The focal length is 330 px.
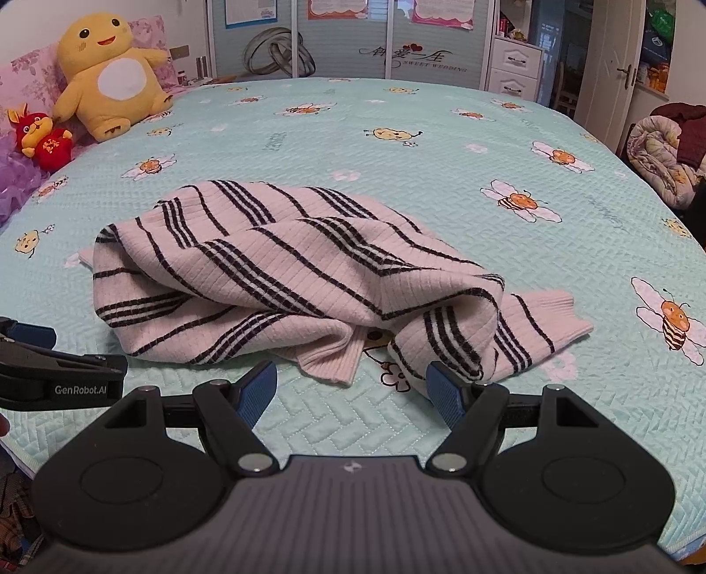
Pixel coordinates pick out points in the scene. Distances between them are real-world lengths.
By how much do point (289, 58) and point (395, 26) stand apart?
77.5cm

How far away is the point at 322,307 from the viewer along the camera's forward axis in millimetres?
275

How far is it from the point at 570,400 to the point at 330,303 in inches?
8.68

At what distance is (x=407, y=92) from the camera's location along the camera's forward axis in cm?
105.3

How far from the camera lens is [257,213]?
0.345m

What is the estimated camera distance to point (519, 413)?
0.080 meters

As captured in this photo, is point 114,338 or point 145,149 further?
point 145,149

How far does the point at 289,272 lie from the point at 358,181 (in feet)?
0.998

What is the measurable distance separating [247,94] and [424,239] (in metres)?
1.153

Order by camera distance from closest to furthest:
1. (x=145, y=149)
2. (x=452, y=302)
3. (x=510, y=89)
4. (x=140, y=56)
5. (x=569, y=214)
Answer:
(x=452, y=302) → (x=569, y=214) → (x=145, y=149) → (x=140, y=56) → (x=510, y=89)

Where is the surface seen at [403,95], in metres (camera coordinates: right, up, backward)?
(0.170, 0.683, -1.017)

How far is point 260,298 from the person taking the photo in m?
0.272

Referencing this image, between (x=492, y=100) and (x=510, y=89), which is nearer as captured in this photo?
(x=492, y=100)

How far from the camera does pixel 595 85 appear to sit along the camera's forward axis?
187.0 cm

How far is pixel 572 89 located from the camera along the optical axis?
2.877 metres

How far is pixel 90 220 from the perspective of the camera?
47.1cm

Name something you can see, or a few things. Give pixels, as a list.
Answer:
- large yellow plush toy (108, 71)
- small red plush toy (42, 141)

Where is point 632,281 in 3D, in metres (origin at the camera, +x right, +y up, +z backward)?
(0.417, 0.011, -0.366)
